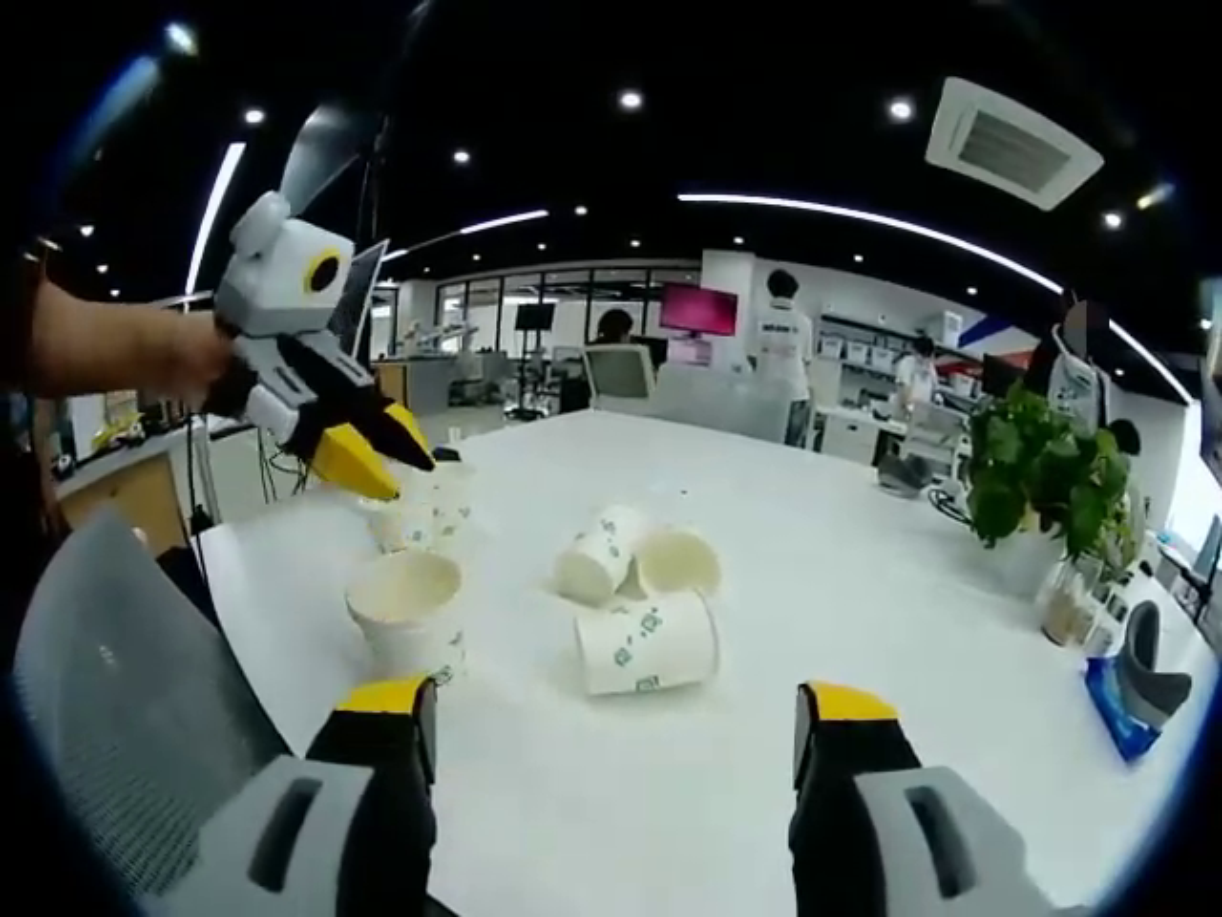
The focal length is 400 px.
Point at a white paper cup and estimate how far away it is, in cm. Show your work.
Pixel: (676, 562)
Edges: (636, 562), (718, 562)
Size in pixels = 718 - 636 = 82 px
Physical size ≈ 7.2 cm
Distance from the camera = focal length · physical size / size in pixels = 400 · 7.2 / 82 = 35.1 cm
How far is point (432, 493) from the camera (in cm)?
37.8
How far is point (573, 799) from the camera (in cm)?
17.3
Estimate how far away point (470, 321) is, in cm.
510.8
